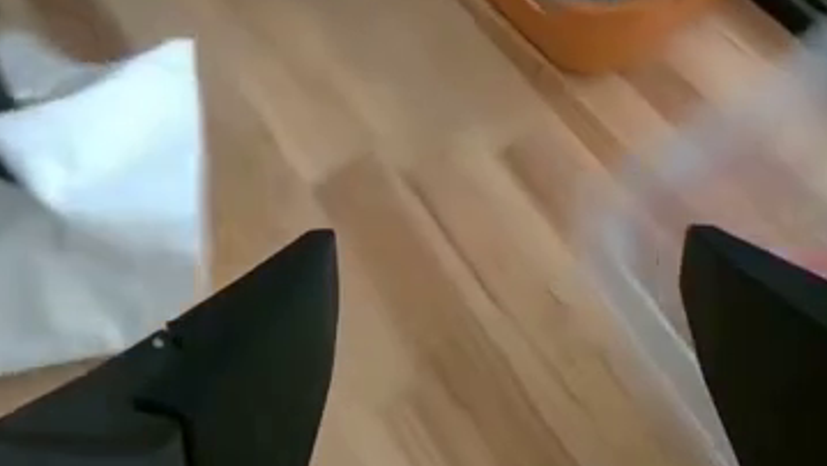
> If you guide a person sharing the camera's view toward the orange bin @ x=600, y=35 by clock directions, with 12 straight ahead, is it closer to 3 o'clock or 9 o'clock?
3 o'clock.
> Which image half, right or left, should the arm drop a lid in so it is on the other side from the part of the orange bin @ x=600, y=35?
Left.
